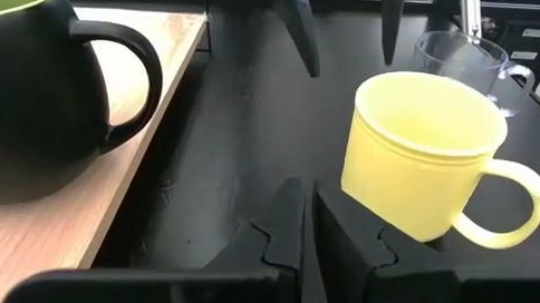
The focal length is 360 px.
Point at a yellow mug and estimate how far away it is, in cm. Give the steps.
Location: (430, 126)
Endpoints: (438, 236), (465, 85)
Span in the image = √((465 - 438)² + (236 - 85)²) = 153 px
Real span ≈ 9.9 cm
Depth = focal length × real span / span in the image = 360 × 9.9 / 153 = 23.3 cm
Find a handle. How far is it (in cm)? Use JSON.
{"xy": [87, 30], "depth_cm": 18.4}
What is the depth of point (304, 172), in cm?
30.8
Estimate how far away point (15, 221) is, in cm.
20.3
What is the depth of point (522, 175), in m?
0.193
